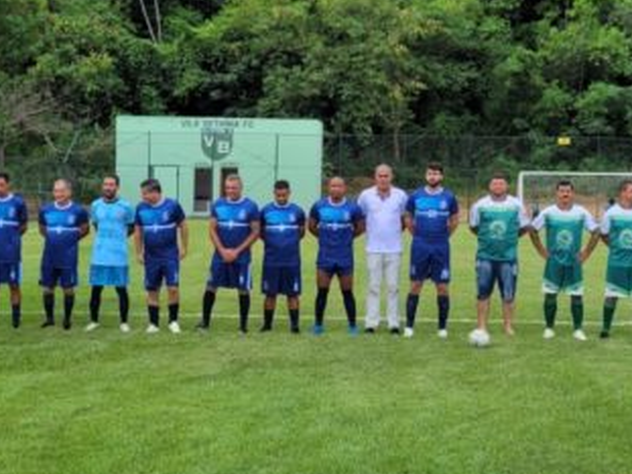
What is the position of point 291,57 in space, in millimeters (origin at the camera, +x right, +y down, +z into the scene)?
(-1032, -7729, 41076)

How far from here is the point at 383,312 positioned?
1286cm

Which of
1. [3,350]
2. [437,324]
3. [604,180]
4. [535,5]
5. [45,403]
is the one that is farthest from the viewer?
[535,5]

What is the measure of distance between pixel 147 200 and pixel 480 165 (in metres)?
28.4

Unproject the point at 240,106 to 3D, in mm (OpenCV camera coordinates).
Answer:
(-3350, -5866, 43031)

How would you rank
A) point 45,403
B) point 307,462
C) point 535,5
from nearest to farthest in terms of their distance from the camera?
point 307,462, point 45,403, point 535,5

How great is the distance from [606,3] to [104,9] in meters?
23.8

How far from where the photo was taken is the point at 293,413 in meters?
6.92

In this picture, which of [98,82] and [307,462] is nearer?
[307,462]

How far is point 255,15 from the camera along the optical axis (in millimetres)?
42507

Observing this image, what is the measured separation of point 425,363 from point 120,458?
148 inches

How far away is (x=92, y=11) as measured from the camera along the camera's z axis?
144 feet

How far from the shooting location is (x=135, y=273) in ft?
51.2

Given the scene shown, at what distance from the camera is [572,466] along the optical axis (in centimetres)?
561

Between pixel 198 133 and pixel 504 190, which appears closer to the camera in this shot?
pixel 504 190

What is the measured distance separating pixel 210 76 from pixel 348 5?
7.27 meters

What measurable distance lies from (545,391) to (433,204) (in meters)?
3.45

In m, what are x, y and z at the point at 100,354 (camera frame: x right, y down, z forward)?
(-2.03, 1.11, 9.27)

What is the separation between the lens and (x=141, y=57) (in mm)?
43090

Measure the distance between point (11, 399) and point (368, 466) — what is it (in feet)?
10.4

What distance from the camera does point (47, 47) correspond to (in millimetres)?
40854

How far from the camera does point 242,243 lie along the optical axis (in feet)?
35.6

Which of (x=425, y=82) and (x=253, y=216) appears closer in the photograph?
(x=253, y=216)
